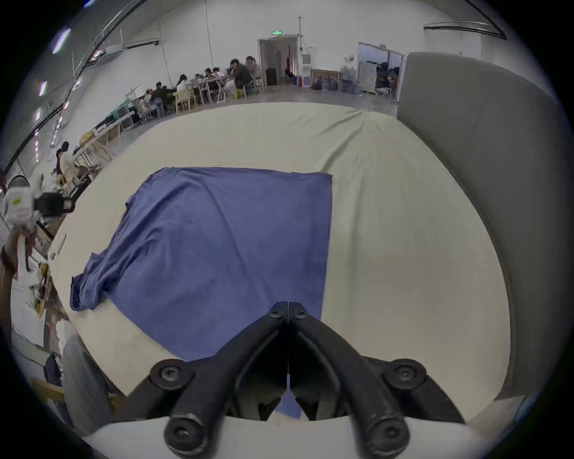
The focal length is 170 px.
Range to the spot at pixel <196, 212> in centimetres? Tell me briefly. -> From the lens, the spot at pixel <196, 212> is about 31.7 centimetres away.
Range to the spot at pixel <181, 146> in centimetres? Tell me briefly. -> From the lens, the spot at pixel <181, 146> is about 57.5 centimetres away.
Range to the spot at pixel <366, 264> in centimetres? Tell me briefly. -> From the lens, the spot at pixel <366, 264> is about 24.4 centimetres away.
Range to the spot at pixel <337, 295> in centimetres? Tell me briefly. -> From the lens, the spot at pixel <337, 295> is about 22.0 centimetres away.
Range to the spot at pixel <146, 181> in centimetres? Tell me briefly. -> From the lens, the spot at pixel <146, 181> is about 40.5 centimetres away.
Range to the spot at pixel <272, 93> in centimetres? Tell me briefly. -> From the lens, the spot at pixel <272, 93> is about 385.9 centimetres away.
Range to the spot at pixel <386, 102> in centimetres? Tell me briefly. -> The camera is separated from the spot at pixel <386, 102> by 394.5 centimetres.
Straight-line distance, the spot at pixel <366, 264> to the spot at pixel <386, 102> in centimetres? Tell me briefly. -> Straight-line distance, the spot at pixel <366, 264> to the spot at pixel <386, 102>: 650.7 centimetres.
